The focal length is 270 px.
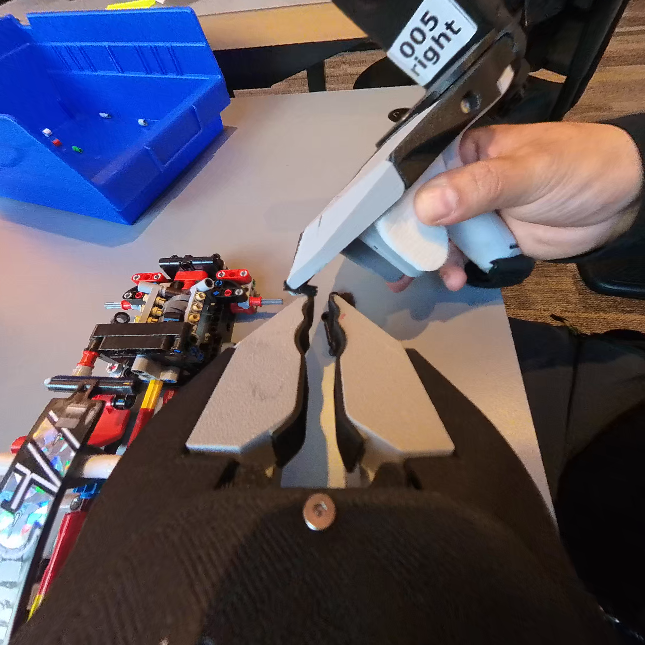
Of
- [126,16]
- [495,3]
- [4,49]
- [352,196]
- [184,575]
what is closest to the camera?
[184,575]

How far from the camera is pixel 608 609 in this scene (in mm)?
157

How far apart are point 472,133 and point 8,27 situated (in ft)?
1.85

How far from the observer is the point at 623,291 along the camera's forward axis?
21.5cm

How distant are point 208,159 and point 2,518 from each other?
34.5cm

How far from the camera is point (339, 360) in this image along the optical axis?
93mm

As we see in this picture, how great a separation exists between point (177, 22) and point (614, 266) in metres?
0.47

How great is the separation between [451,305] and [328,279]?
0.09 meters

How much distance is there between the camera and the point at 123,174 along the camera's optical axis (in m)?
0.24

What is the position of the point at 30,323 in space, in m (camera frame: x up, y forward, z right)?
(-0.001, 0.222, -0.240)

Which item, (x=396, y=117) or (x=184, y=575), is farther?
(x=396, y=117)

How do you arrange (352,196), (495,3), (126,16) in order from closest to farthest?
(352,196), (495,3), (126,16)

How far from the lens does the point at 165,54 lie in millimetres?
304

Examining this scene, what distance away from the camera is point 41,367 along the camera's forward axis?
0.658ft

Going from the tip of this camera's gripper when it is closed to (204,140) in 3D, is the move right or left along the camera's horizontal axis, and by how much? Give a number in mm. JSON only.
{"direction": "left", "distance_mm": 138}

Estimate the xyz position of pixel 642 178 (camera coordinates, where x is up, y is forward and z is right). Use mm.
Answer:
(68, 127, 151)

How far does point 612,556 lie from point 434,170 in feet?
0.82

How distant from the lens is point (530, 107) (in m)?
0.71

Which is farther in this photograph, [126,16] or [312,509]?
[126,16]

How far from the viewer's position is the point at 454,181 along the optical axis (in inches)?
4.73

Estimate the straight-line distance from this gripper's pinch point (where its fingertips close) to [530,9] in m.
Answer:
0.93

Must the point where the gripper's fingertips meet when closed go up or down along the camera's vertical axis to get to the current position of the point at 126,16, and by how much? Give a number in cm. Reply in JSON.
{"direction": "up", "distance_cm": 31.0}

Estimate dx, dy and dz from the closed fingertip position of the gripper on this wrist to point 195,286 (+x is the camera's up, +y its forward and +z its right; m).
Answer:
(0.009, 0.025, -0.083)

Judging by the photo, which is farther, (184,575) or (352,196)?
(352,196)

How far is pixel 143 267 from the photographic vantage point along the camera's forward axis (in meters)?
0.24

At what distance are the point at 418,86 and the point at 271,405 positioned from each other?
450 mm

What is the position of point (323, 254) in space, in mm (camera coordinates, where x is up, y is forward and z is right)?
(30, 118, 0)
